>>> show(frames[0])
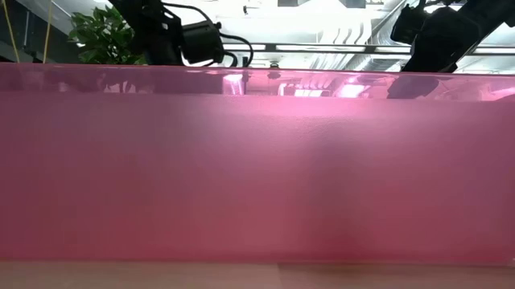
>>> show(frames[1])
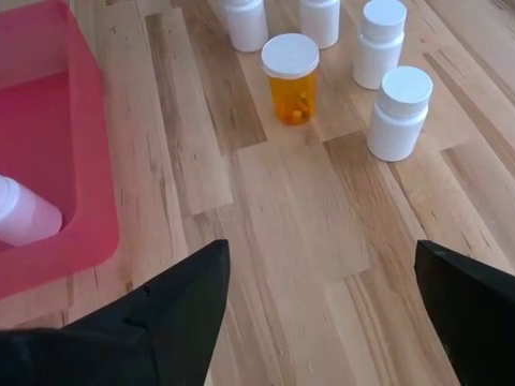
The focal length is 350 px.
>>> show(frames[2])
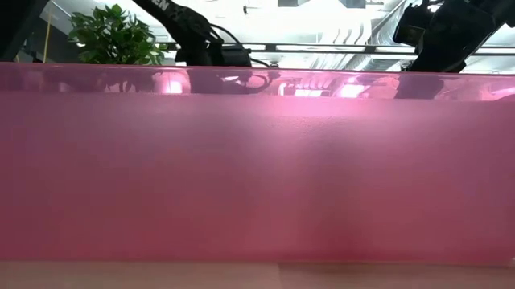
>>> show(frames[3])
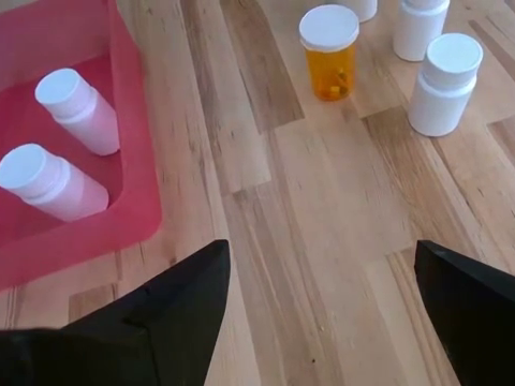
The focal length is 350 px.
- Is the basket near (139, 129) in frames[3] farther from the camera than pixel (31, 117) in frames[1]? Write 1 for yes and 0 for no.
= 0
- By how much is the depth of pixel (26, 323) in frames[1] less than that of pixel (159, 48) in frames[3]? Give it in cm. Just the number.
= 12.3
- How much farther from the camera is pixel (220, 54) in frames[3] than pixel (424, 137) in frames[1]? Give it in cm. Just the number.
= 7.5
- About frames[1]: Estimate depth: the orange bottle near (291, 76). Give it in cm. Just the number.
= 26.2
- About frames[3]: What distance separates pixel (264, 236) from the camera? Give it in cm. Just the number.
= 26.5
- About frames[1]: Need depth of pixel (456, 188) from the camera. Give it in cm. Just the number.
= 26.3
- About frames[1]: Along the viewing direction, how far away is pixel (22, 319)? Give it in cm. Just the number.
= 26.9
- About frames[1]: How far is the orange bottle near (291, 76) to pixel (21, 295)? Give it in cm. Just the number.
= 26.2
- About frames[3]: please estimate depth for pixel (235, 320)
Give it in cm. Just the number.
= 24.3
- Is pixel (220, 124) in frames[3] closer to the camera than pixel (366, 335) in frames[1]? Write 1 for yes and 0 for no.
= 0
